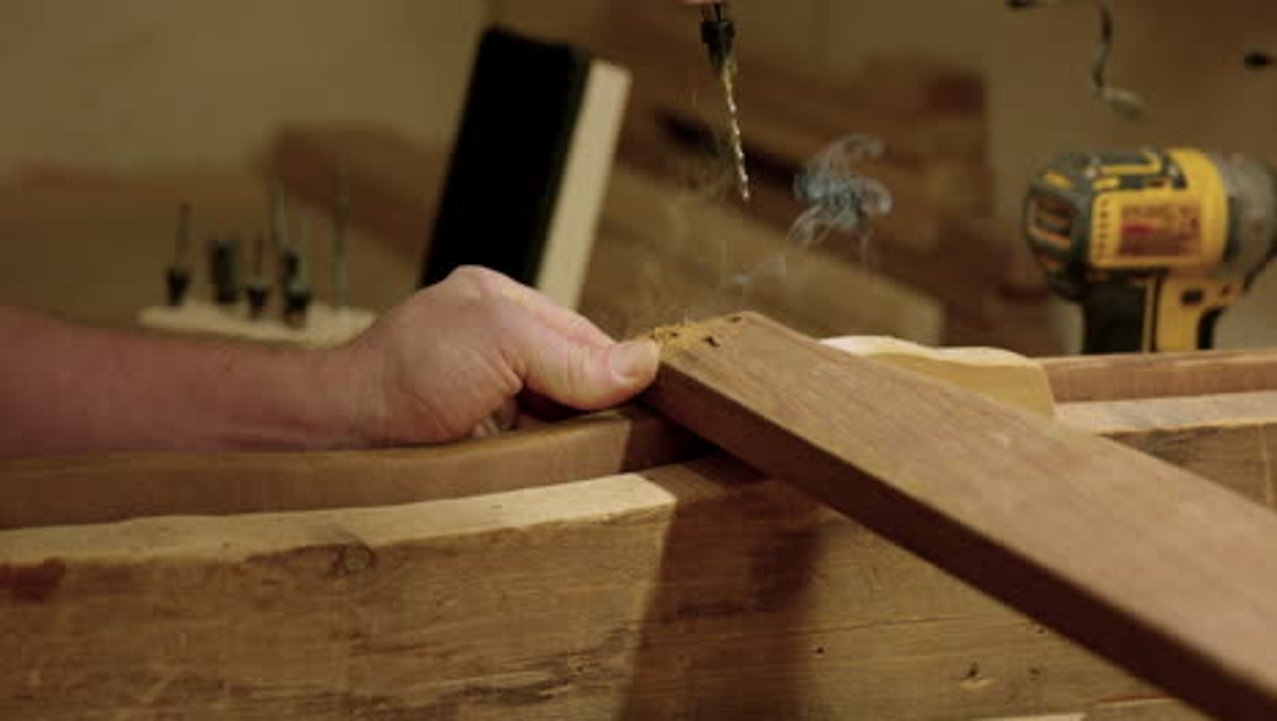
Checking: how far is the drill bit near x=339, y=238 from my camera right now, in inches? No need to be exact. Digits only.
53
